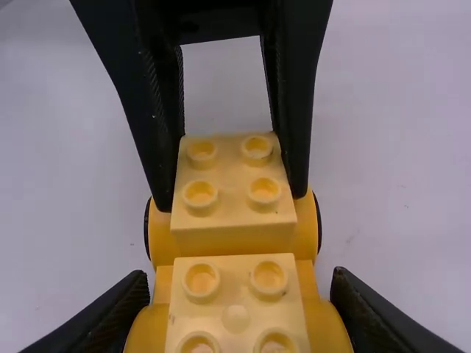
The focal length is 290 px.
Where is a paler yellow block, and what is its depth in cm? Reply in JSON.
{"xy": [238, 303], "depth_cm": 6.7}
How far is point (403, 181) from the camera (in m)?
0.141
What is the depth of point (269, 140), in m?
0.093
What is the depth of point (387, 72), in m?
0.207
